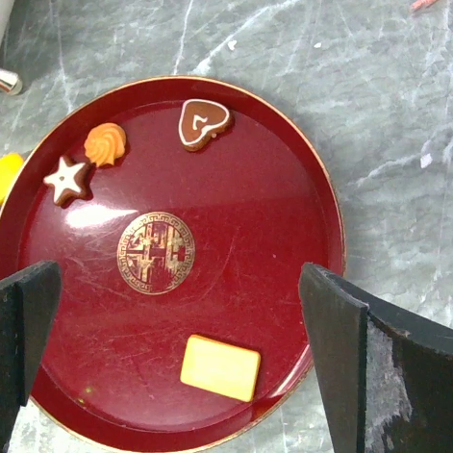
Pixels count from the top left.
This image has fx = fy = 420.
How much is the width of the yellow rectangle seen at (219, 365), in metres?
~0.035 metres
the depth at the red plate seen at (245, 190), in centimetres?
~34.2 centimetres
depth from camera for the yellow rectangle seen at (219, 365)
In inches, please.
~12.1 inches
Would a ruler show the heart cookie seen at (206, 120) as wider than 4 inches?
no
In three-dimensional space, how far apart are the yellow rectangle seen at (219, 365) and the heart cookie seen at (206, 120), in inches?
~7.8 inches
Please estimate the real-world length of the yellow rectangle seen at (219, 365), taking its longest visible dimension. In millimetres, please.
~56 millimetres
